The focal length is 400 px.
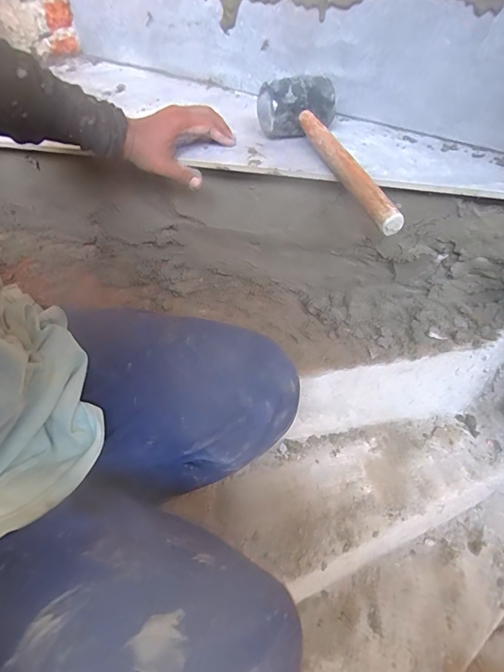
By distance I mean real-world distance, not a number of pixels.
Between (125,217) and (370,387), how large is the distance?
1.619 ft

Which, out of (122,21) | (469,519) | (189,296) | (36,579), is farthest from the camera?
(122,21)

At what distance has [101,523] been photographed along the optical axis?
31.7 cm

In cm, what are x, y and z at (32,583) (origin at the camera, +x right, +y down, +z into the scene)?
(-14.5, 16.3, 26.5)

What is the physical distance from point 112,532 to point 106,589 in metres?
0.050

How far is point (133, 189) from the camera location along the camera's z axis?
657 millimetres

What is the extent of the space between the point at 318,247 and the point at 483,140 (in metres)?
0.245

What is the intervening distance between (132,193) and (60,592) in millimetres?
571

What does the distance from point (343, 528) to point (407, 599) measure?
0.221 m

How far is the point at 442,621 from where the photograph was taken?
654 millimetres

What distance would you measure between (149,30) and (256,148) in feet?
1.693

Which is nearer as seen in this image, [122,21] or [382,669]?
[382,669]

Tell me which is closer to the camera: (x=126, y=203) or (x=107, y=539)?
(x=107, y=539)

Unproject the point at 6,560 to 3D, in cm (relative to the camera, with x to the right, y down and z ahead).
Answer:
(-16.9, 15.4, 27.5)

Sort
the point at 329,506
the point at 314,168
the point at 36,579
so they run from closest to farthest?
the point at 36,579 → the point at 314,168 → the point at 329,506

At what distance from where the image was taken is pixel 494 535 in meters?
0.724

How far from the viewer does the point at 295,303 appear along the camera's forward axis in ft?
2.099

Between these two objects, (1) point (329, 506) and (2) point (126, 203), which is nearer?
(1) point (329, 506)

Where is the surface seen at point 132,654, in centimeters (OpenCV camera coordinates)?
(-7.2, 19.2, 24.2)

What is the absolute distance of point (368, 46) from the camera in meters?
0.572

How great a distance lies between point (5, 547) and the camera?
0.932 ft

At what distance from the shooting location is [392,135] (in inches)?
22.41

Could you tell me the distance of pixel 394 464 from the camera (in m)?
0.648
